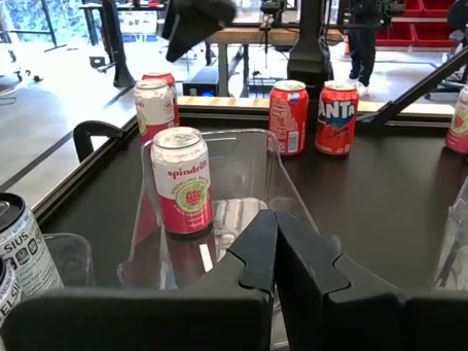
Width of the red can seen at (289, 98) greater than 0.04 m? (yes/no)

yes

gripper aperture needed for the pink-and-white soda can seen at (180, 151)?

0.061 m or so.

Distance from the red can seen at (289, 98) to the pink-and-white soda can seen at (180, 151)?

That's roughly 0.253 m.

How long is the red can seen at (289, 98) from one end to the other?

Roughly 0.127 m.

